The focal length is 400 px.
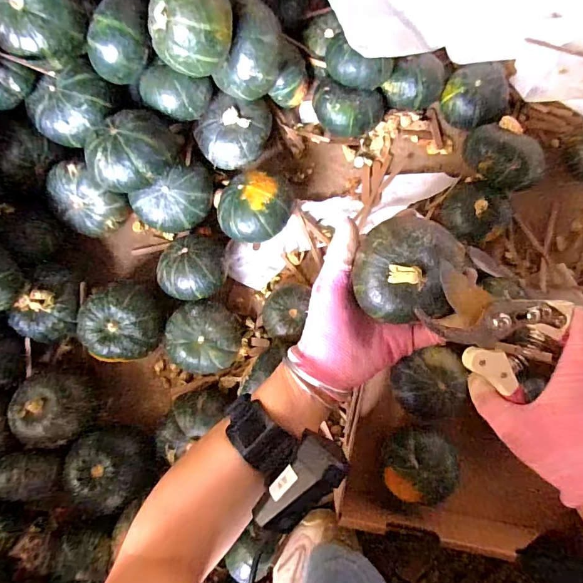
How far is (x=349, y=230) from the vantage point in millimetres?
304

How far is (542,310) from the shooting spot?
27.9cm

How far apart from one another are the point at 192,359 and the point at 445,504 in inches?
12.53

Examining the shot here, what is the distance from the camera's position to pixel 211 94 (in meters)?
0.455

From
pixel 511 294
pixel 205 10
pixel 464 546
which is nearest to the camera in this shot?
pixel 205 10

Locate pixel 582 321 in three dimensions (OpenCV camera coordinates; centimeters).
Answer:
(20.6, 2.1, 27.3)

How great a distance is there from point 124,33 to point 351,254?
0.302m

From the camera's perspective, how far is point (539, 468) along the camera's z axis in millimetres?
270

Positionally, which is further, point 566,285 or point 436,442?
point 566,285

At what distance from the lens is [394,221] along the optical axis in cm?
29.6

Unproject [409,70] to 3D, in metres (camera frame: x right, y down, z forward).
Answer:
(0.137, -0.254, 0.456)

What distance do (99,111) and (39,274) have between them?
0.635ft

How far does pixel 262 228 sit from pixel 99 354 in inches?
9.00

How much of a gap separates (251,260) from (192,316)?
0.331 ft

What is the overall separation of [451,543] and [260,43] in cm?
53.4

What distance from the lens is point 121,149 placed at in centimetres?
40.5

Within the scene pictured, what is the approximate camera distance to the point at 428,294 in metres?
0.287

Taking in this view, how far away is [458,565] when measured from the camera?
48.0cm

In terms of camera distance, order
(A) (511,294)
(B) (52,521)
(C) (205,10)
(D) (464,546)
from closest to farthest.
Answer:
(C) (205,10), (D) (464,546), (A) (511,294), (B) (52,521)

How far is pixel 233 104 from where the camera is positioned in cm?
46.6

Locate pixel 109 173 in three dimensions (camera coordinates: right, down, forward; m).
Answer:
(-0.180, -0.118, 0.416)

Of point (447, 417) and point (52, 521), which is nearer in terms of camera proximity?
point (447, 417)

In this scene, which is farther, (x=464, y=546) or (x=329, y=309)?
(x=464, y=546)
